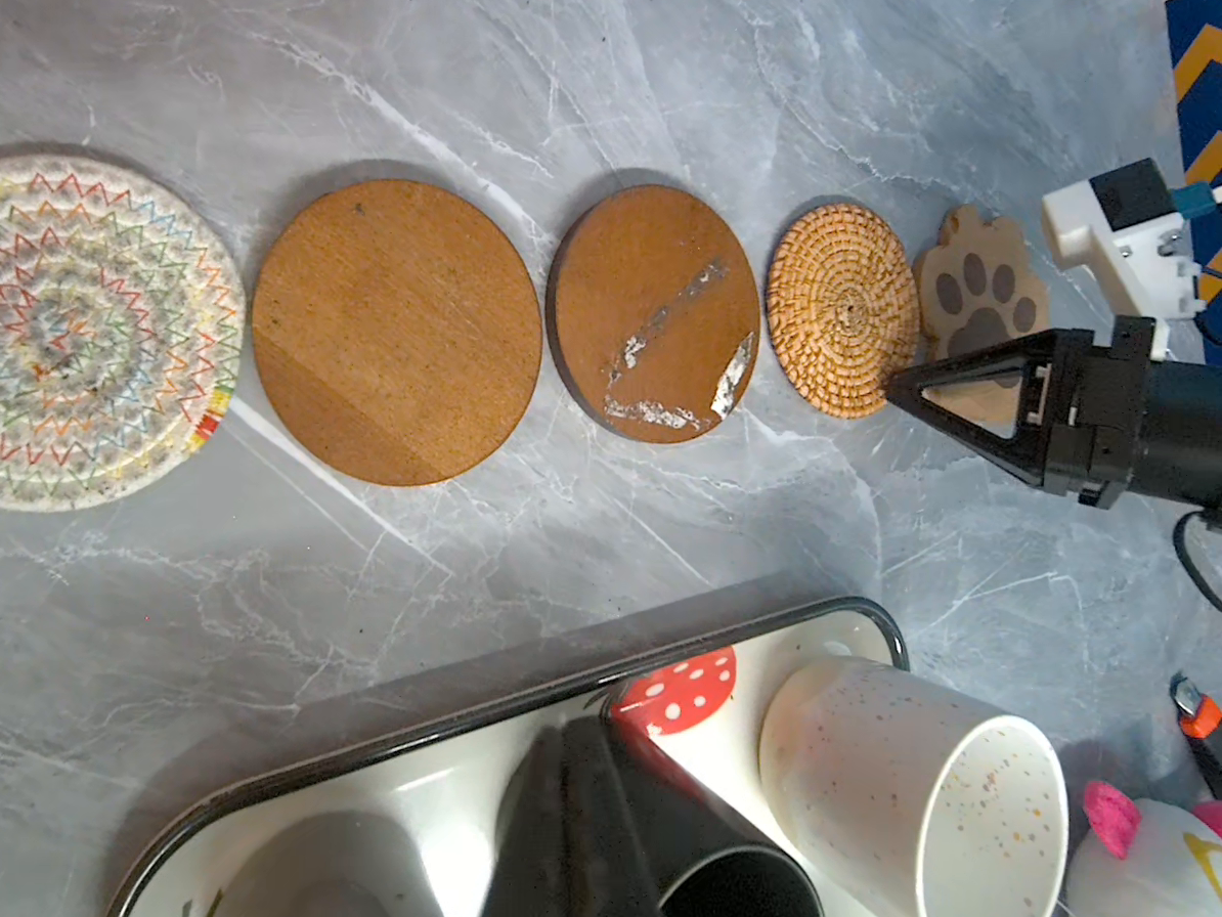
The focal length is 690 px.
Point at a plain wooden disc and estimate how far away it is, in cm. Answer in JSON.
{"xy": [399, 341], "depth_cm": 26.0}
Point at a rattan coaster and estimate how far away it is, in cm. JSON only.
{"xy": [842, 302], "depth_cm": 36.5}
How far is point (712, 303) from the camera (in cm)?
32.2
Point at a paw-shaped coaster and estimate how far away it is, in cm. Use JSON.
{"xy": [986, 302], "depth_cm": 41.3}
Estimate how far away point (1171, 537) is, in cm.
48.3
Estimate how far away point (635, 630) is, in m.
0.31
